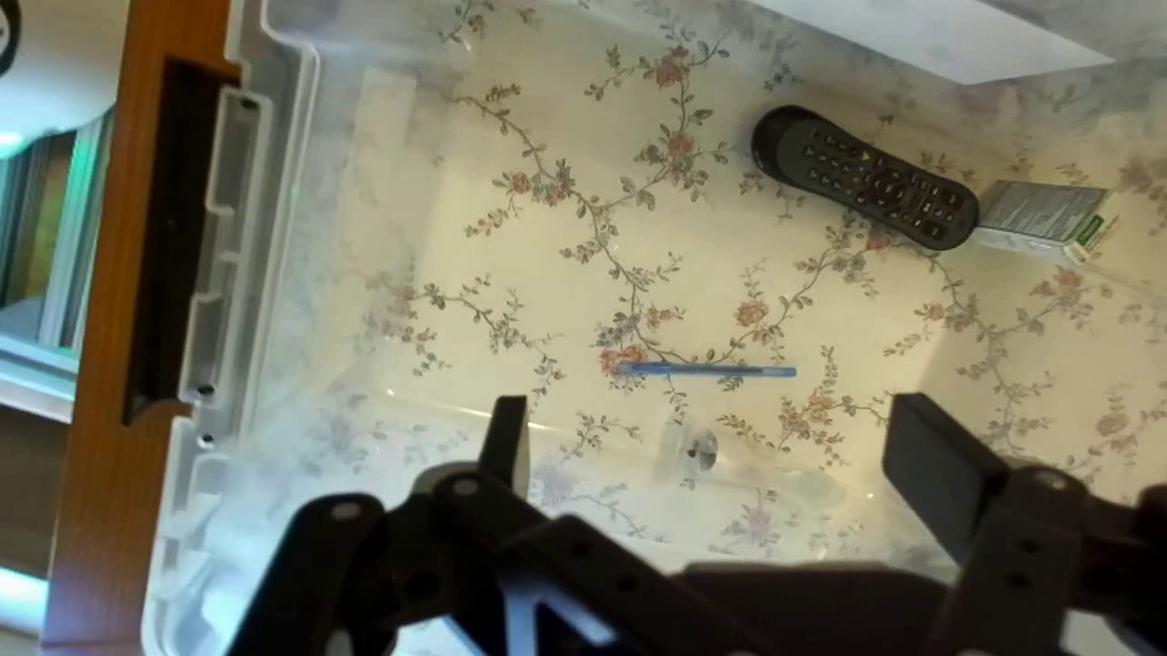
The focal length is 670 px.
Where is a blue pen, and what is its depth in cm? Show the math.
Pixel: (707, 368)
Opposite edges: (618, 367), (796, 371)
Size in the image = √((796 - 618)² + (371 - 367)²) = 178 px
Actual size ≈ 15.0 cm
Depth = focal length × actual size / size in the image = 670 × 15.0 / 178 = 56.5 cm
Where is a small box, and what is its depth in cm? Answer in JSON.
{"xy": [1040, 215], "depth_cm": 45.1}
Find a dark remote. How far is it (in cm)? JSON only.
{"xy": [862, 178], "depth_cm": 48.3}
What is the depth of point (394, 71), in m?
0.461
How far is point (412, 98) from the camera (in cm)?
46.7
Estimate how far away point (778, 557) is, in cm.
61.3
